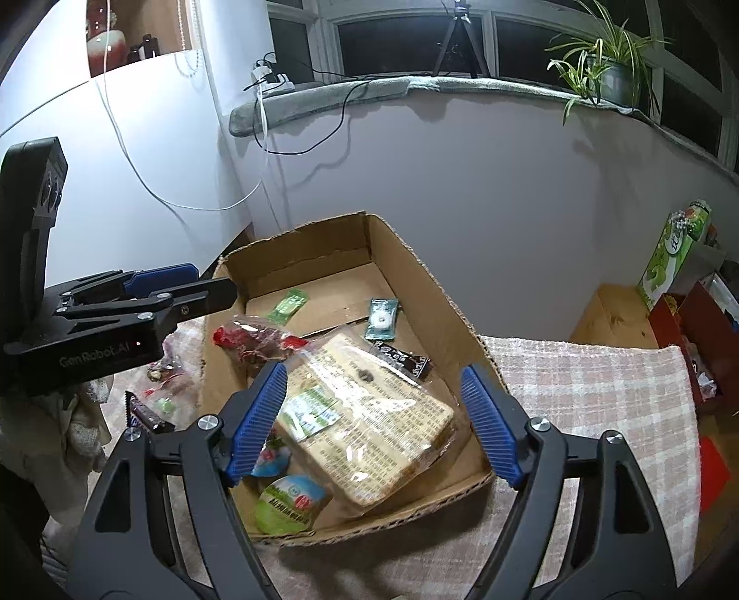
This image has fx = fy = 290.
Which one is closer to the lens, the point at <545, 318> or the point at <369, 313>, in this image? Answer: the point at <369, 313>
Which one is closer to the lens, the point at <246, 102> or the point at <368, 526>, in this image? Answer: the point at <368, 526>
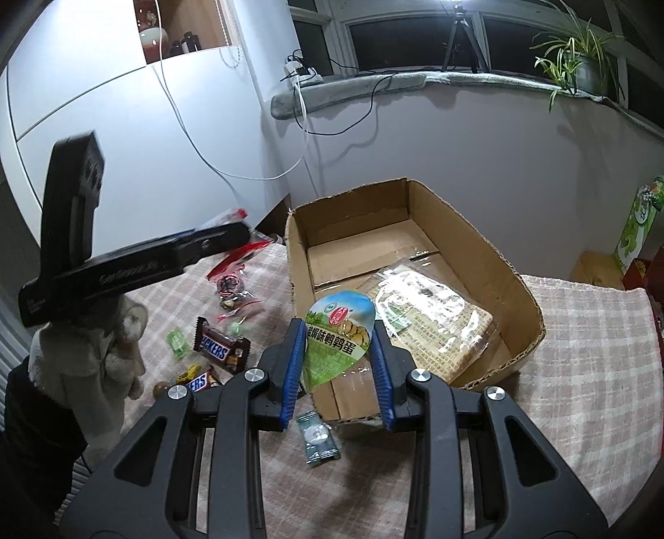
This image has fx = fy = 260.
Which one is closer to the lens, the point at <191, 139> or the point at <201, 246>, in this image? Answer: the point at <201, 246>
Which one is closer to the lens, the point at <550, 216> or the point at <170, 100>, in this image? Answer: the point at <170, 100>
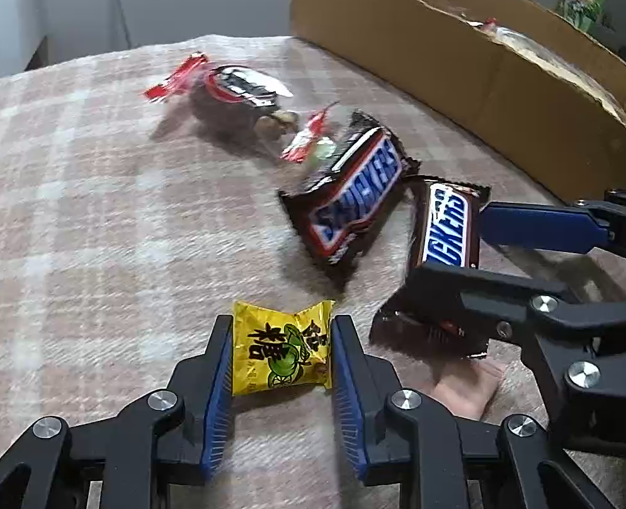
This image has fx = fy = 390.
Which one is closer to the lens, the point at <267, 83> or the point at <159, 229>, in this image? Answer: the point at <159, 229>
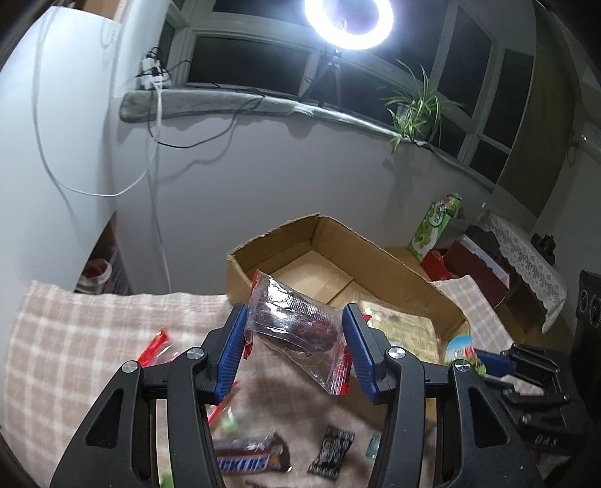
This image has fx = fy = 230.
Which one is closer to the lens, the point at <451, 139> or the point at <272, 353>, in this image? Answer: the point at <272, 353>
